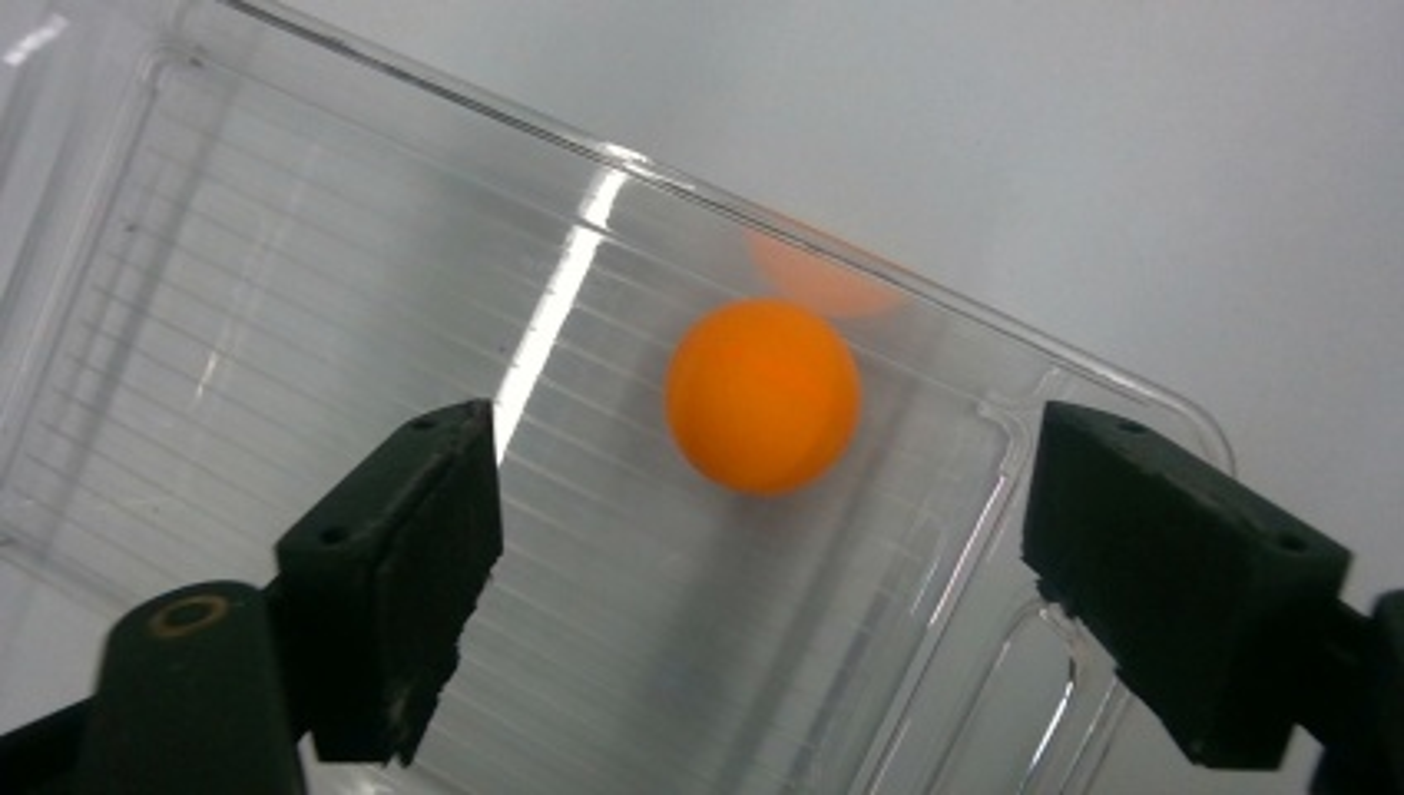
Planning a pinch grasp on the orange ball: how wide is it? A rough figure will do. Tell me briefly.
Something like 0.04 m.
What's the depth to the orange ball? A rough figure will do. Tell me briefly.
Maybe 0.13 m.
